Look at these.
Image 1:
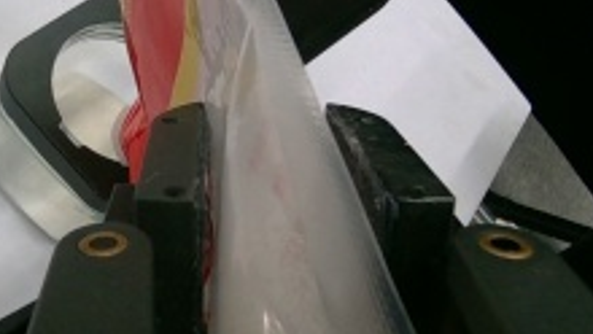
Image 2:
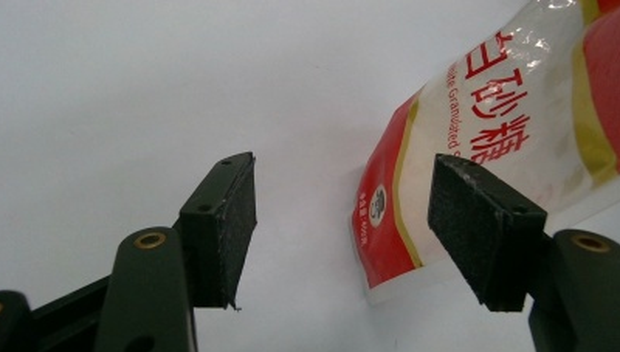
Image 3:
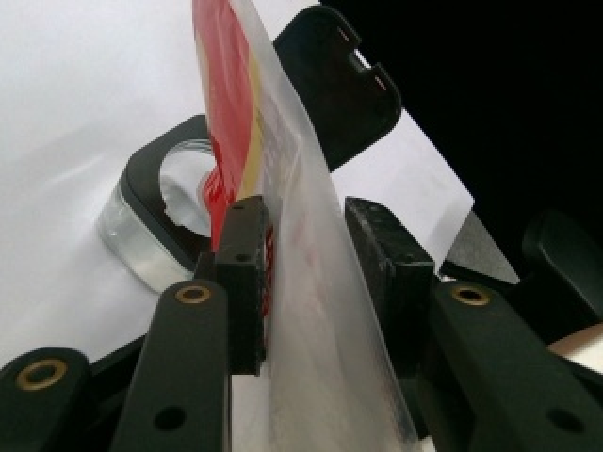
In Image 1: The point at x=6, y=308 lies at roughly 23 centimetres from the camera.
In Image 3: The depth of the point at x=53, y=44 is 26 centimetres.
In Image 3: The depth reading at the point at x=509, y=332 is 7 centimetres.
